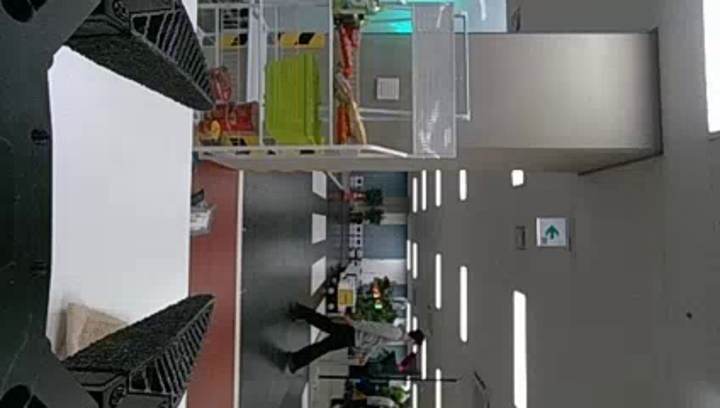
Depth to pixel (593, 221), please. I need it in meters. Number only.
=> 2.7
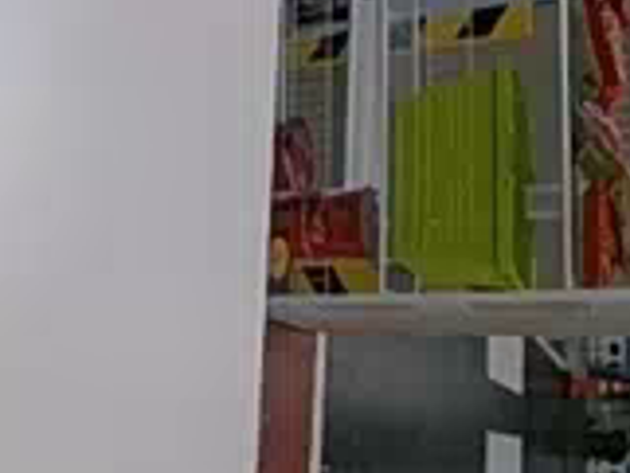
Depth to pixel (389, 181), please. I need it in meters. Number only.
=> 1.5
